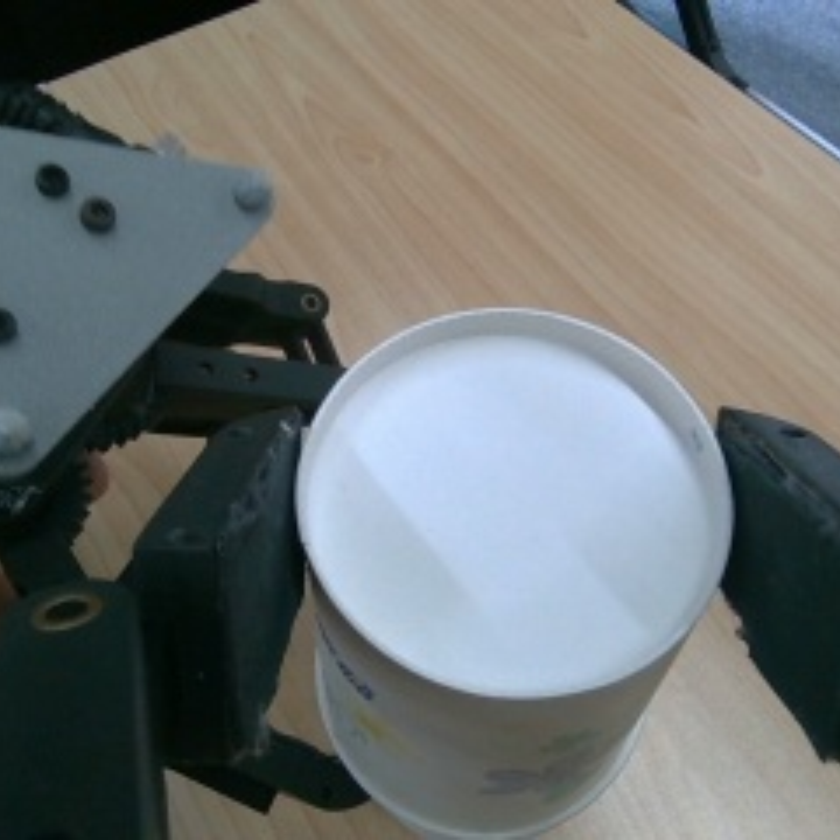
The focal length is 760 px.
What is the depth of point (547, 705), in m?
0.075
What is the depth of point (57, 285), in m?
0.110
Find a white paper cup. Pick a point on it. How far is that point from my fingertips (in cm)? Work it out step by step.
Where the fingertips would meet: at (499, 463), depth ≈ 11.2 cm
White paper cup: at (516, 484), depth ≈ 8.7 cm
Ahead = object depth - fingertip depth = 8.7 - 11.2 = -2.5 cm
Right of the fingertips ≈ 0.0 cm
Down from the fingertips ≈ 0.1 cm
Distance = sqrt(ahead^2 + right^2 + down^2) = sqrt((-2.5)^2 + 0.0^2 + 0.1^2) = 2.5 cm
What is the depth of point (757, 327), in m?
0.341
